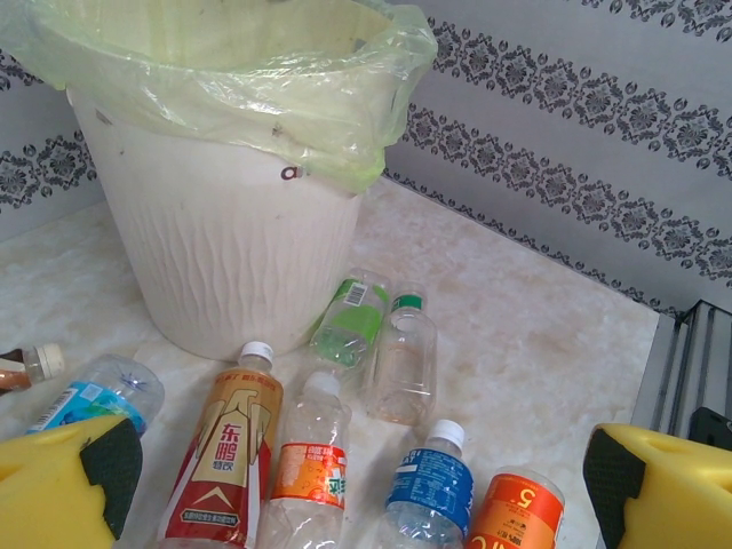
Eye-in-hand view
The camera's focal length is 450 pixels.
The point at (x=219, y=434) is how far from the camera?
33.8 centimetres.
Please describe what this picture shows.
Several plastic drink bottles lie on a pale marbled surface in front of a white bin lined with a translucent yellow-green bag, with yellow-and-black gripper fingers at the lower edges.
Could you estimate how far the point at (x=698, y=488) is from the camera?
6.5 centimetres.
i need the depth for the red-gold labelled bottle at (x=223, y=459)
32.5 centimetres.
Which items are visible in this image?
Plastic bottles, a lined bin, yellow-and-black gripper fingers and a patterned wall
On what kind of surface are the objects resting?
A pale, marbled surface
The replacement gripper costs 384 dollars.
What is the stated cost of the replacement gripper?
384 dollars
